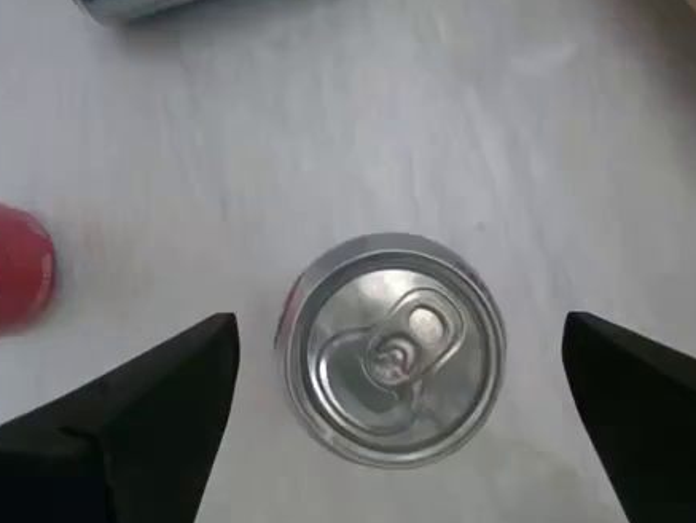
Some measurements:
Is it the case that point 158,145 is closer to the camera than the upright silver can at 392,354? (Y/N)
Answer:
N
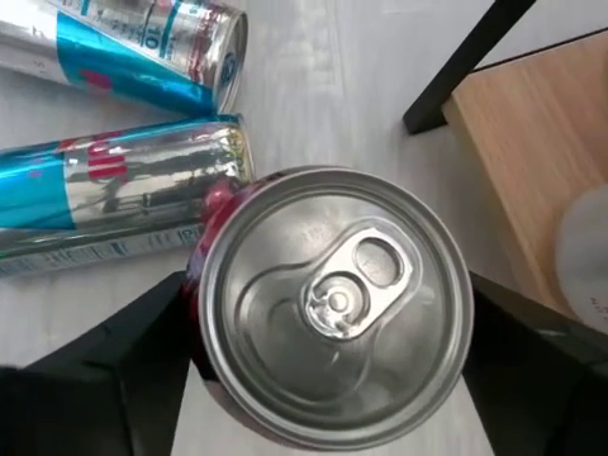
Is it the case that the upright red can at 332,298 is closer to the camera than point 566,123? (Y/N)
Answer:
Y
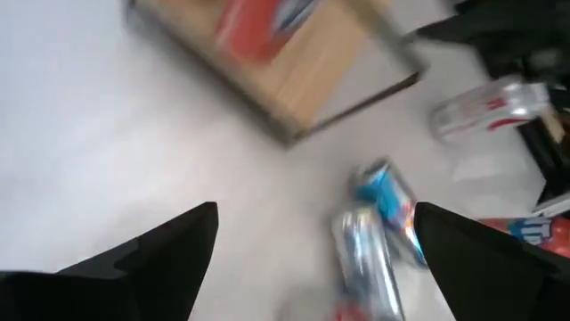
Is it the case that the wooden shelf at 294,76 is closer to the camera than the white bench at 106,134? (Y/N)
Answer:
N
